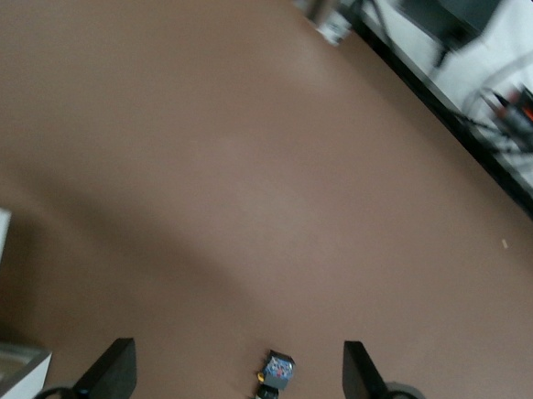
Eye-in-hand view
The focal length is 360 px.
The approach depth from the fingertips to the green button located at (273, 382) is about 0.285 m.
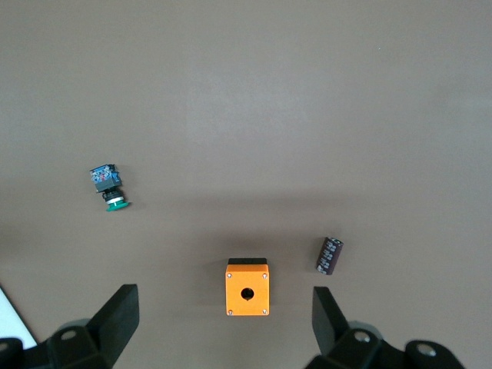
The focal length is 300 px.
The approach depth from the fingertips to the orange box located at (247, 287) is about 0.318 m.
